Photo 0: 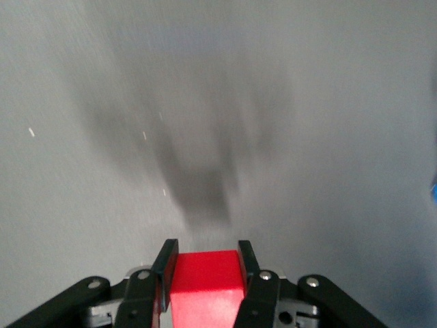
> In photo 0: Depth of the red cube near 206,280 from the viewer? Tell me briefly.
The depth is 130 millimeters.
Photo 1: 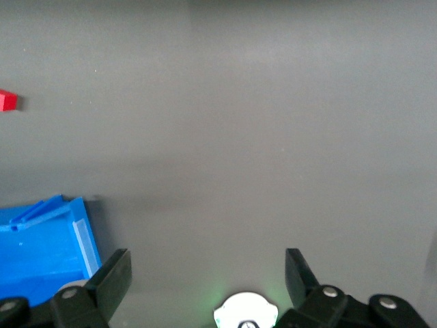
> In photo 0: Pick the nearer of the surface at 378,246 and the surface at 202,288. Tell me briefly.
The surface at 202,288, by the look of it.
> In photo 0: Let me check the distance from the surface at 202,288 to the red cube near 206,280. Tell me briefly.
I'd say 5 millimeters.
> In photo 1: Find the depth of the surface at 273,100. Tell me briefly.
That's 597 millimeters.
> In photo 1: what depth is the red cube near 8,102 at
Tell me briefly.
I'd estimate 561 millimeters.
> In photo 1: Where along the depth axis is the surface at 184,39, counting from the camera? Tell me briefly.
Maybe 552 millimeters.
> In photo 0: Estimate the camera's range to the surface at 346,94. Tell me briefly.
I'd estimate 197 millimeters.
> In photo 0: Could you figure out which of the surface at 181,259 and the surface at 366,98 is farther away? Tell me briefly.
The surface at 366,98 is the farther one.
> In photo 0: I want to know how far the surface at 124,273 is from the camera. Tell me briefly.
197 millimeters, roughly.
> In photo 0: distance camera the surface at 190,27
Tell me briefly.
Looks like 169 millimeters.
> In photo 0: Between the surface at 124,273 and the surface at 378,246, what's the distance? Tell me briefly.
They're about 215 millimeters apart.
